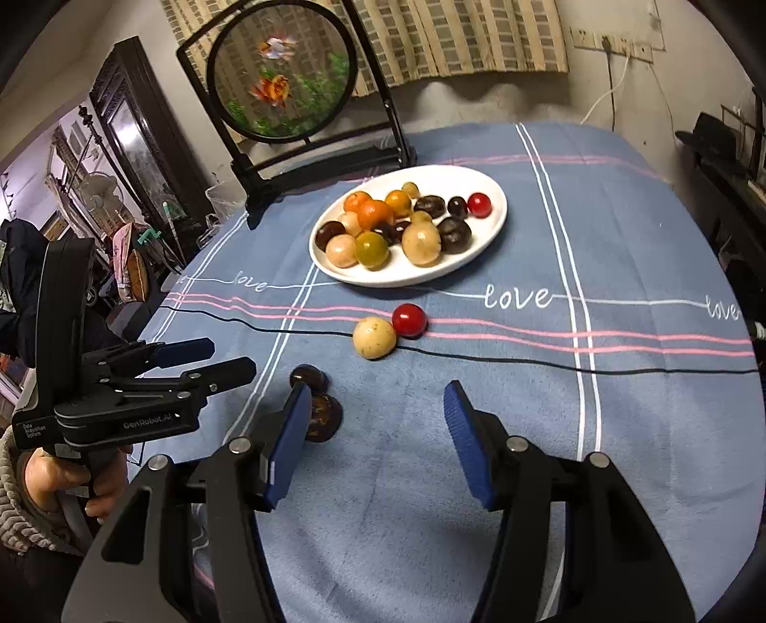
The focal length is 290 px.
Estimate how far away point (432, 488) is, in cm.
17.7
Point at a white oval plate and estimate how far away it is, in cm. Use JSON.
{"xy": [443, 180], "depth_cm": 40.0}
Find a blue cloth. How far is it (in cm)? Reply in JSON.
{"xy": [378, 531], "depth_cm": 16.6}
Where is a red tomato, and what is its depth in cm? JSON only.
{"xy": [408, 318], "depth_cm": 25.8}
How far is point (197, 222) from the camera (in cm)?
139.3
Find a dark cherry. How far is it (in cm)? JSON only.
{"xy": [325, 409], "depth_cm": 23.1}
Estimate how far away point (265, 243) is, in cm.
48.0
